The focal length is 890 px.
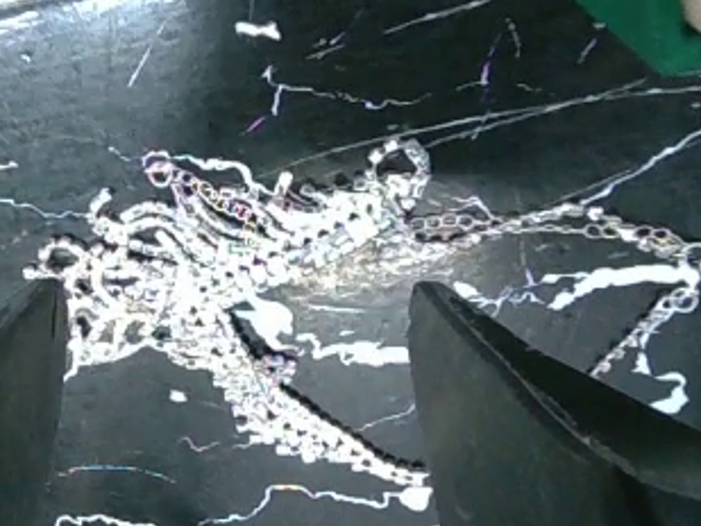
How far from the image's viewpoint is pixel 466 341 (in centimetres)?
11.5

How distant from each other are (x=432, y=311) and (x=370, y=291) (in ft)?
0.192

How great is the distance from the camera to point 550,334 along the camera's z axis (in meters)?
0.193

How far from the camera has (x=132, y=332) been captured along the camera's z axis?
196 millimetres

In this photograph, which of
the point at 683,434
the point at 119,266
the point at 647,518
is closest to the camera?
the point at 647,518

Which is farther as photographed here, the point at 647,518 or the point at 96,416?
the point at 96,416

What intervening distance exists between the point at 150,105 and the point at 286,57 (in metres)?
0.029

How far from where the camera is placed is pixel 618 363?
0.196 m

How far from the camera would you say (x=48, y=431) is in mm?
131

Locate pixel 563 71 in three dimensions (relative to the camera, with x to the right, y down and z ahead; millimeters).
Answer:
(39, -36, 167)

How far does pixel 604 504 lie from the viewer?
73 millimetres

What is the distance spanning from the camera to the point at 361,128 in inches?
6.81

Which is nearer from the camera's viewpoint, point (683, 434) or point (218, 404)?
point (683, 434)

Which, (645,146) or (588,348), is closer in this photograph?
(645,146)

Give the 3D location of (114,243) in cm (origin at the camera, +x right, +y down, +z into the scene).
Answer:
(-5.0, -0.4, 18.6)

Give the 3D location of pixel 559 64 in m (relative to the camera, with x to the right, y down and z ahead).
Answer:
(0.038, -0.037, 0.167)

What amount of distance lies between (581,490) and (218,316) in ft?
0.411

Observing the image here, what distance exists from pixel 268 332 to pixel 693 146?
93 millimetres

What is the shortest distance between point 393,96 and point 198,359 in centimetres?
7.4

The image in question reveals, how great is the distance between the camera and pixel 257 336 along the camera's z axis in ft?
0.642

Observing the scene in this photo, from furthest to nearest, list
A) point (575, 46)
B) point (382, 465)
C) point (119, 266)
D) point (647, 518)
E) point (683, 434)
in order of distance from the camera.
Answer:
point (382, 465) > point (119, 266) > point (575, 46) > point (683, 434) > point (647, 518)

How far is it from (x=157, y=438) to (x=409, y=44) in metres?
0.109

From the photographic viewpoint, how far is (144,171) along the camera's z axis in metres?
0.178
